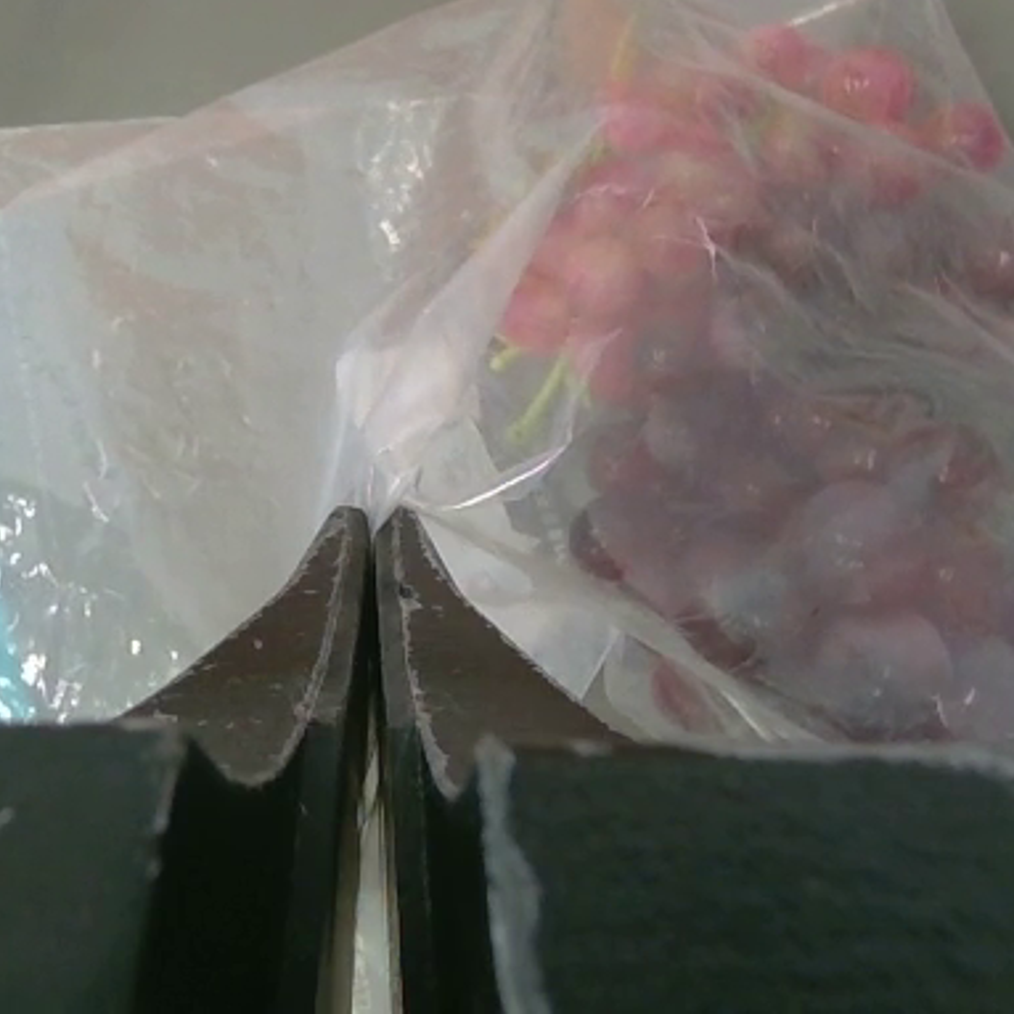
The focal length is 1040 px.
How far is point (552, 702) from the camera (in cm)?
8.1
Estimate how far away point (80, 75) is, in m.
0.45
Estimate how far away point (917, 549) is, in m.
0.22
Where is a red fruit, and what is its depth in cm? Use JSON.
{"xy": [867, 86], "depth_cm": 25.5}
